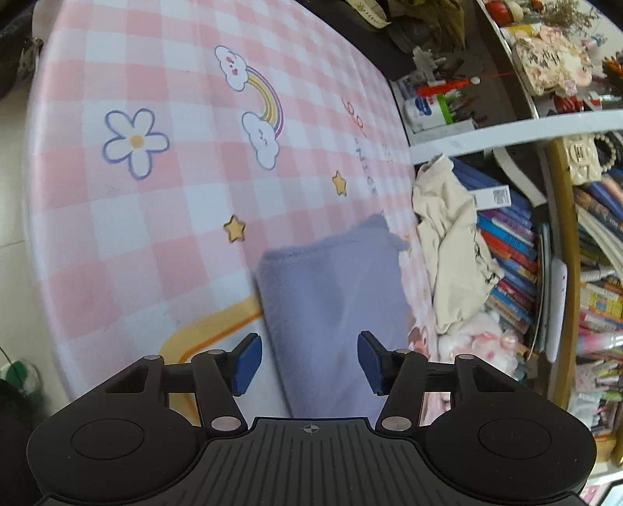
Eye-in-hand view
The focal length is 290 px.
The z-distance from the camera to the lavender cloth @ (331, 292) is 21.9 cm.
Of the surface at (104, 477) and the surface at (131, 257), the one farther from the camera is the surface at (131, 257).
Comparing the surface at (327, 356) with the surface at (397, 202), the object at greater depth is the surface at (397, 202).
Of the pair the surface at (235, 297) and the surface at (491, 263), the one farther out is the surface at (491, 263).
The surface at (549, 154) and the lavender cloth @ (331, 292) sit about 60.5 cm from each other.
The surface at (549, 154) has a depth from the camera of 43.6 cm.
